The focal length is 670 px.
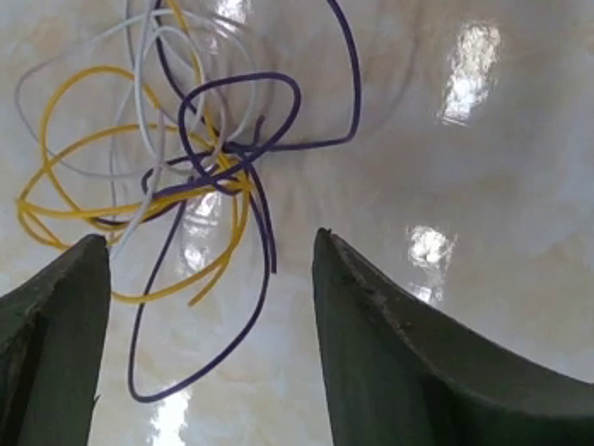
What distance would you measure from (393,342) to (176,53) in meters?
0.178

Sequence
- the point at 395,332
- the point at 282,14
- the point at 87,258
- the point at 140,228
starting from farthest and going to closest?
the point at 140,228 > the point at 282,14 > the point at 87,258 > the point at 395,332

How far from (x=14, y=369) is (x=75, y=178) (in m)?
0.211

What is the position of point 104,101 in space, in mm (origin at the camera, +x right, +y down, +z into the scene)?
(-77, -49, 261)

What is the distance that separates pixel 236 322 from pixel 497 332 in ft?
0.308

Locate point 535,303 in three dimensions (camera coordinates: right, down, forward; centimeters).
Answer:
(7.0, 2.3, 21.0)

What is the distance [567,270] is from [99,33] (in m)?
0.186

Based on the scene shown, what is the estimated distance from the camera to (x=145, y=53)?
0.811 feet

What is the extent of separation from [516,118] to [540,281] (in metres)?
0.049

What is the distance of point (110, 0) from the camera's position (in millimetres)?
249

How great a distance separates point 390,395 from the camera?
8.6cm

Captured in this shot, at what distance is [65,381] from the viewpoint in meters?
0.101

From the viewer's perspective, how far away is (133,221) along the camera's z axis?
261 mm

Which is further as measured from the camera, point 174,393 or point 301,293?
point 174,393

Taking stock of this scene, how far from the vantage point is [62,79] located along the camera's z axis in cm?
26.8

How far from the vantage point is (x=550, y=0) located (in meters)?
0.188

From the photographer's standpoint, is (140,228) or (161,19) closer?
(161,19)

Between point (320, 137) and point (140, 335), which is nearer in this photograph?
point (320, 137)

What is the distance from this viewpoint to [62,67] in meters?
0.266

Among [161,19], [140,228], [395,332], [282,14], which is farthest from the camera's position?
[140,228]

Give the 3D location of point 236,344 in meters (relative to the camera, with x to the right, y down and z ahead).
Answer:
(-0.024, 0.046, 0.259)

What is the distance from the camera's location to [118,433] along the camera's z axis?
297 millimetres

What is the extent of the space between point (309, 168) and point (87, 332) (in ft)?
0.415
